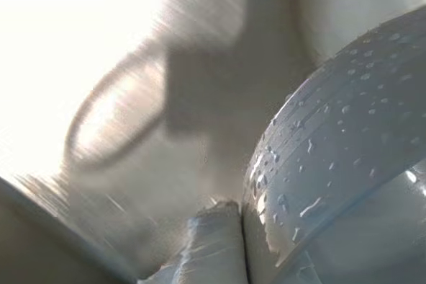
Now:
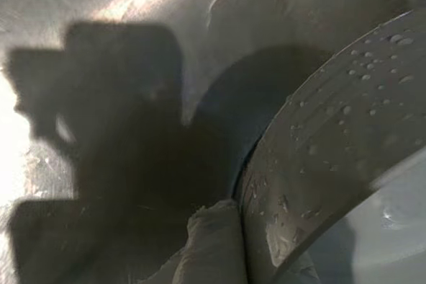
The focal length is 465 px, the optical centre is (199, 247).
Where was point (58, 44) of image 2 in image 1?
out of view
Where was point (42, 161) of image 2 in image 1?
out of view
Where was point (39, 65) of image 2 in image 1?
out of view
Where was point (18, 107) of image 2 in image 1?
out of view
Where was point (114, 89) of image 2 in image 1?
out of view
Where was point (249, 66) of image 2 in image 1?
out of view
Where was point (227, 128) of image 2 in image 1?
out of view
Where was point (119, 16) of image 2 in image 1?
out of view
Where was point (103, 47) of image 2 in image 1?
out of view
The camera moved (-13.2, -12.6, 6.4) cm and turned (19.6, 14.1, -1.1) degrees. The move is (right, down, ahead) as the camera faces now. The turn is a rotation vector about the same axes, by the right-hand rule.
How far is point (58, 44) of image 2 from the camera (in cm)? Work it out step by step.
Same point in image 1: out of view, so can't triangulate
Estimated depth ≈ 18.6 cm
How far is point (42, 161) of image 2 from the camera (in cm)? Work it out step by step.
Same point in image 1: out of view, so can't triangulate
Estimated depth ≈ 19.2 cm
